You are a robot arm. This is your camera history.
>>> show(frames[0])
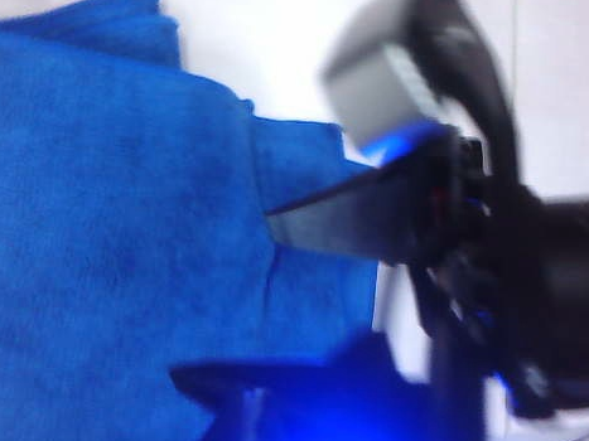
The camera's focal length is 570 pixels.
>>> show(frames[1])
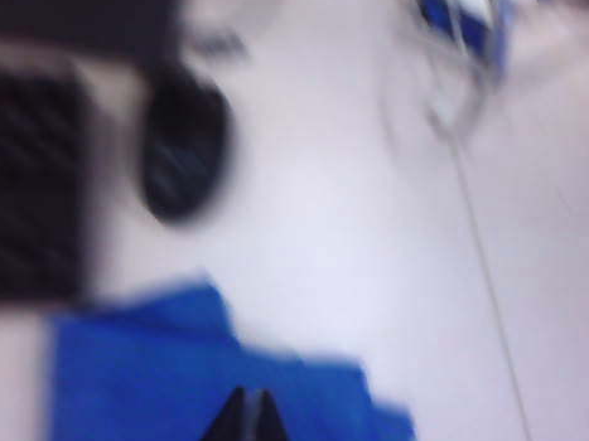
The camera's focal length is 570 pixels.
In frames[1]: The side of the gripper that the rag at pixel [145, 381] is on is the left.
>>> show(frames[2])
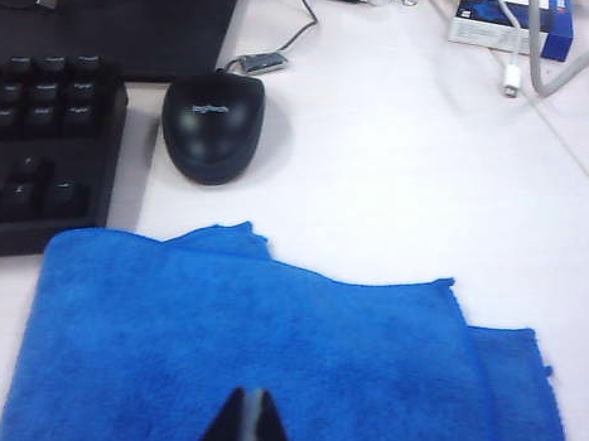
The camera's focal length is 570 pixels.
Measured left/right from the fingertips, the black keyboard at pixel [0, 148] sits 6.0 inches left.
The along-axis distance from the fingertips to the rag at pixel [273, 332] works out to 3.8 inches.
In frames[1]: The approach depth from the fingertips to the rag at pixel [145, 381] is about 5.3 inches.
